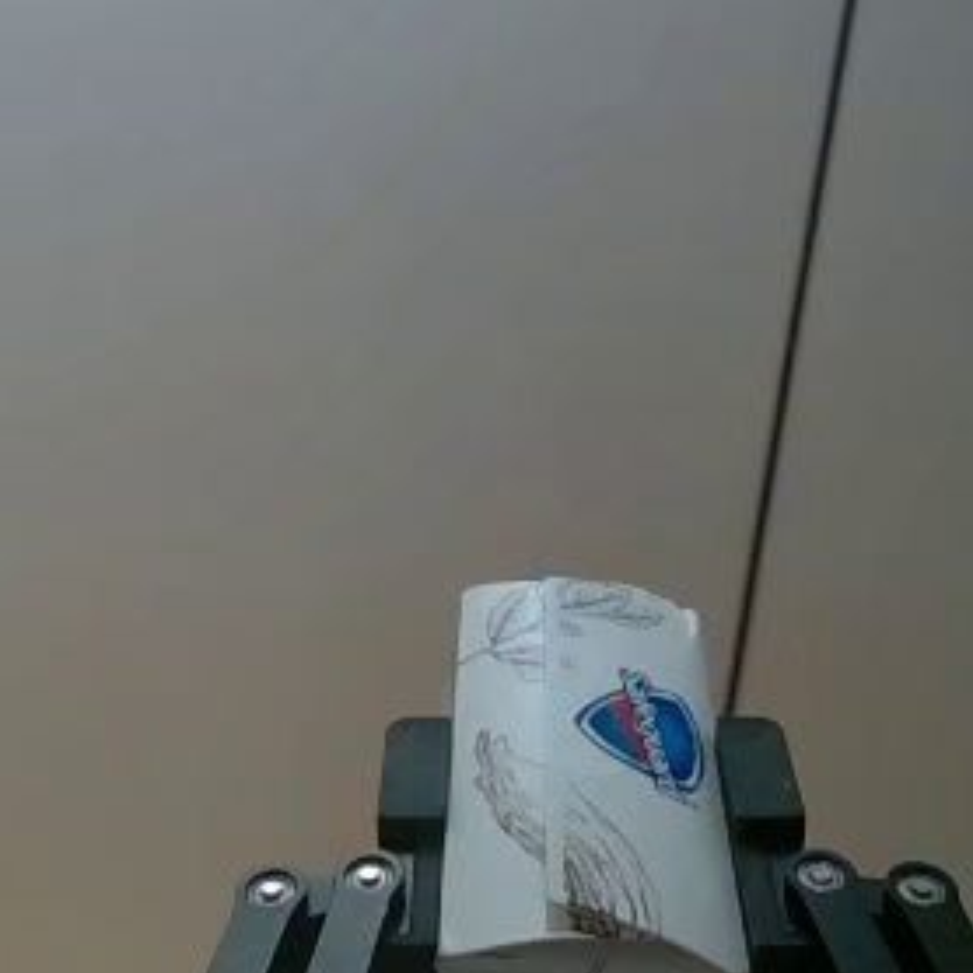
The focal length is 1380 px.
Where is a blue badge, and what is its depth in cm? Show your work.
Pixel: (642, 722)
Edge pixels: (601, 696), (702, 765)
Apparent span = √((702 - 601)² + (765 - 696)²) = 122 px
Real span ≈ 1.4 cm
Distance from the camera = focal length · real span / apparent span = 1380 · 1.4 / 122 = 15.8 cm
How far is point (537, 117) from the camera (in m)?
0.452
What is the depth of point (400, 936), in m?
0.147
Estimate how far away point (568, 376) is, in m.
0.460
